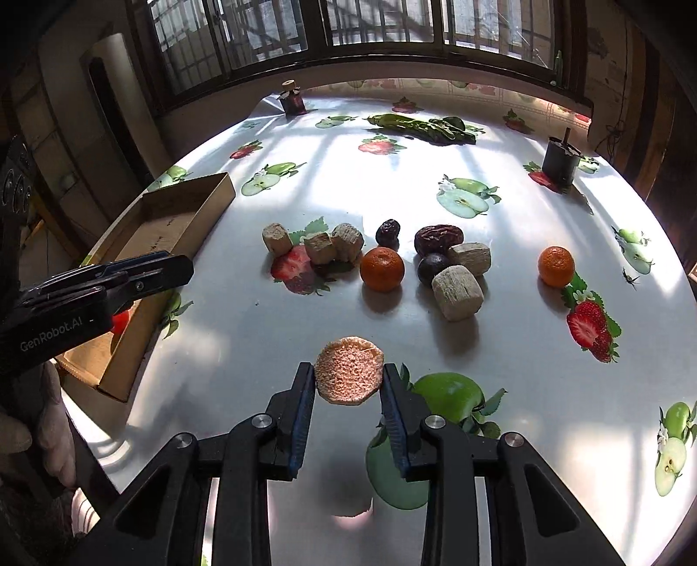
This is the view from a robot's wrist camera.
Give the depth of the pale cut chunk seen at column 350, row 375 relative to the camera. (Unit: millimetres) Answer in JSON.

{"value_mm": 106}

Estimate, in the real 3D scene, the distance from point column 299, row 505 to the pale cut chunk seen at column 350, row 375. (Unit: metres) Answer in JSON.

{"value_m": 0.095}

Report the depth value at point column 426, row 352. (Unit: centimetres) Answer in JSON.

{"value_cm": 16.9}

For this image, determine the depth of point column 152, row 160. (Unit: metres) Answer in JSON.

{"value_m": 1.337}

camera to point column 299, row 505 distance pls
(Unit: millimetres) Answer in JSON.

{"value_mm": 122}

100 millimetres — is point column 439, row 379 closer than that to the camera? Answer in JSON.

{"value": false}

